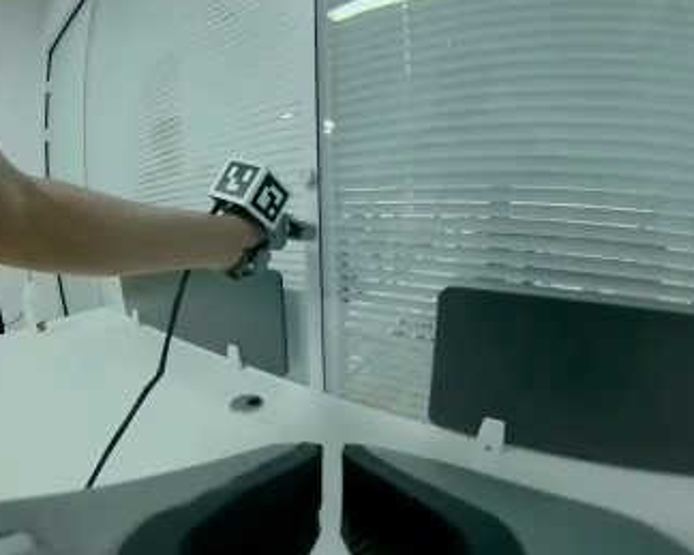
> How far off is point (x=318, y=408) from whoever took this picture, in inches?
It's 22.8in away.
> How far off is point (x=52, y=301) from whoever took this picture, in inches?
It's 66.9in away.
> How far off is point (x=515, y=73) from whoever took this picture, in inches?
It's 15.2in away.
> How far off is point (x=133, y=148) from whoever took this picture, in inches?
It's 34.8in away.
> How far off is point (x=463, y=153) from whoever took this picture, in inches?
It's 17.7in away.
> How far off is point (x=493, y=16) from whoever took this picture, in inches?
It's 14.9in away.
